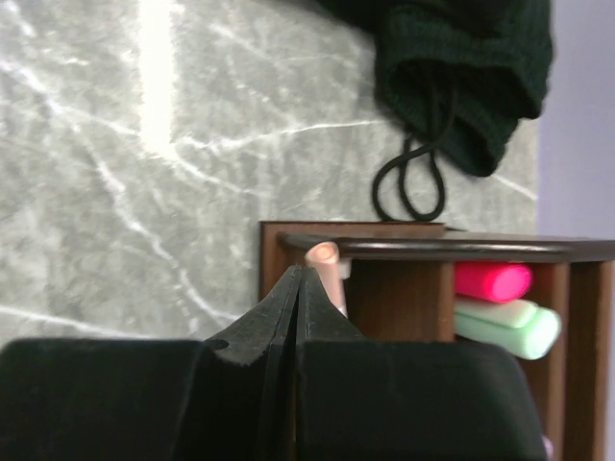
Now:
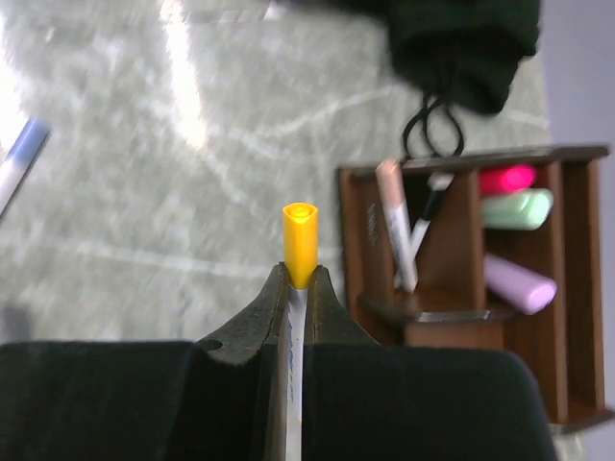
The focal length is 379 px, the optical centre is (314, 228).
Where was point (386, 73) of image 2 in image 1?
[368, 100]
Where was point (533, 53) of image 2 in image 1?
[537, 115]
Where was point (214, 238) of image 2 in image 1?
[87, 281]
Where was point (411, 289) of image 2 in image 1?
hidden
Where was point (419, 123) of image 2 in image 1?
[395, 171]
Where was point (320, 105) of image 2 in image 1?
[277, 121]
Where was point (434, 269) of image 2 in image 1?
hidden
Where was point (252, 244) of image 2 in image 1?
[145, 296]
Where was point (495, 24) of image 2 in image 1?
[507, 69]
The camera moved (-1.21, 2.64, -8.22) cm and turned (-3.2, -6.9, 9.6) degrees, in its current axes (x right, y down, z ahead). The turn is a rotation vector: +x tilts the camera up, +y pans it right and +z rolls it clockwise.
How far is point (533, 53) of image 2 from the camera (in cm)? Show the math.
Same point in image 1: (537, 115)
Lens distortion: small
Corrected for the turn = (537, 115) rotated by (3.2, 6.9, -9.6) degrees = (582, 37)
Shift in x = 582 - 533 = 49 px
Pixels from centre = 582 - 314 = 268 px
Depth = (focal length * move right - pixels from centre * move ahead) / shift = (379 * (-1.21) - 268 * (-8.22)) / 49 = (-458.59 - (-2202.96)) / 49 = 1744.37 / 49 = 35.6 cm
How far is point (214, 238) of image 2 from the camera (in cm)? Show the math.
Same point in image 1: (87, 281)
Lens distortion: small
Corrected for the turn = (87, 281) rotated by (3.2, 6.9, -9.6) degrees = (156, 288)
Shift in x = 156 - 214 = -58 px
Pixels from centre = 156 - 314 = -158 px
Depth = (focal length * move right - pixels from centre * move ahead) / shift = (379 * (-1.21) - (-158) * (-8.22)) / (-58) = (-458.59 - 1298.76) / (-58) = -1757.35 / (-58) = 30.3 cm
